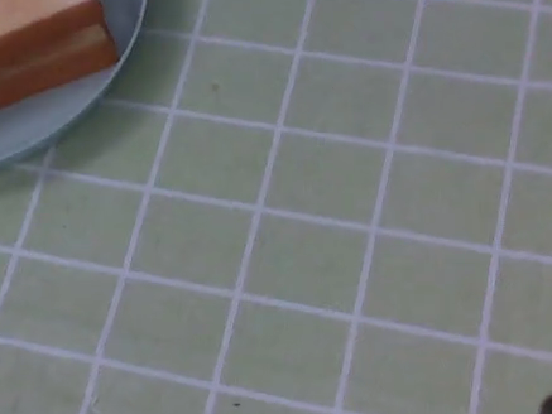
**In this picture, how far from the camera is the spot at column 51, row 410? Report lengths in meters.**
approx. 0.444 m

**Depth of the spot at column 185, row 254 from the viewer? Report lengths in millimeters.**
approx. 472 mm

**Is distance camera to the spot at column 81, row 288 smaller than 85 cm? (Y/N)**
Y

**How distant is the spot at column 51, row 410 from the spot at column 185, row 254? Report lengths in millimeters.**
approx. 84 mm

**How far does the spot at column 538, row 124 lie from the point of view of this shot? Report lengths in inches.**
approx. 19.3 in

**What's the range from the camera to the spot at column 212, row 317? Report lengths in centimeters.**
approx. 45.9 cm

